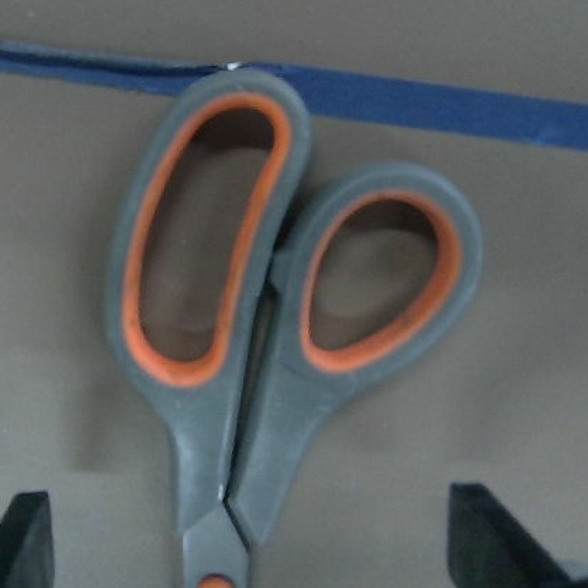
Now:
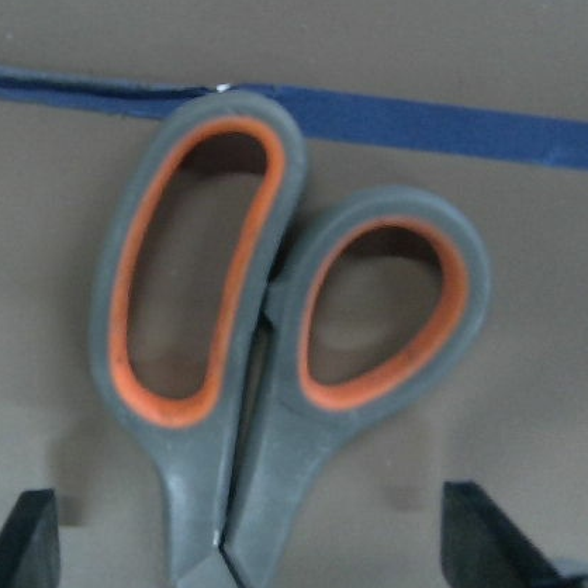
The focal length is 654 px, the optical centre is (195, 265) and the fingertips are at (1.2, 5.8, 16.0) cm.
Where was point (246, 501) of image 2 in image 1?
[250, 458]
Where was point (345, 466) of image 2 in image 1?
[343, 426]
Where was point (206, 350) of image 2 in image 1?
[213, 315]
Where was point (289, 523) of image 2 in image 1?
[289, 478]
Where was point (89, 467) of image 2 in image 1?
[101, 424]
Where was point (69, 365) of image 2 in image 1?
[85, 324]
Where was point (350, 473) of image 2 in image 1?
[348, 433]
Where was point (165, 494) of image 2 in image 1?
[173, 450]
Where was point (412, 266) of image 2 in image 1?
[409, 237]
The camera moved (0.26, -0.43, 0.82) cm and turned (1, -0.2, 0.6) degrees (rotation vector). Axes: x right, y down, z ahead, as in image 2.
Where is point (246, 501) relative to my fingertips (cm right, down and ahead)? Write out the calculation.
Same point in image 1: (250, 458)
Lens distortion: small
Corrected for the turn = (250, 458) rotated by (-1, 0.2, -0.6) degrees = (255, 470)
Disparity in y = 470 - 501 = -31 px
Pixels from centre = 470 - 265 = 205 px
Depth = (focal length * move down - pixels from centre * move ahead) / disparity = (654 * (-0.43) - 205 * 0.82) / (-31) = (-281.22 - 168.1) / (-31) = -449.32 / (-31) = 14.5 cm
Right of the camera = (x - centre x) * depth / focal length = (246 - 195) * 14.5 / 654 = 1.1 cm
Down from the camera = (y - centre y) * depth / focal length = (501 - 265) * 14.5 / 654 = 5.2 cm
Offset = (right, down, depth) - fingertips = (1.1, 5.2, 14.5) - (1.2, 5.8, 16.0) = (-0.1, -0.6, -1.5) cm
Between the fingers? yes
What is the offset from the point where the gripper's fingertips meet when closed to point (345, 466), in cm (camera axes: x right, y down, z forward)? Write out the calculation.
Same point in image 1: (343, 426)
Lens distortion: small
Corrected for the turn = (343, 426) rotated by (-1, 0.2, -0.6) degrees = (348, 437)
Disparity in y = 437 - 466 = -29 px
Pixels from centre = 437 - 265 = 172 px
Depth = (focal length * move down - pixels from centre * move ahead) / disparity = (654 * (-0.43) - 172 * 0.82) / (-29) = (-281.22 - 141.04) / (-29) = -422.26 / (-29) = 14.6 cm
Right of the camera = (x - centre x) * depth / focal length = (345 - 195) * 14.6 / 654 = 3.3 cm
Down from the camera = (y - centre y) * depth / focal length = (466 - 265) * 14.6 / 654 = 4.5 cm
Offset = (right, down, depth) - fingertips = (3.3, 4.5, 14.6) - (1.2, 5.8, 16.0) = (2.1, -1.3, -1.4) cm
Between the fingers? maybe
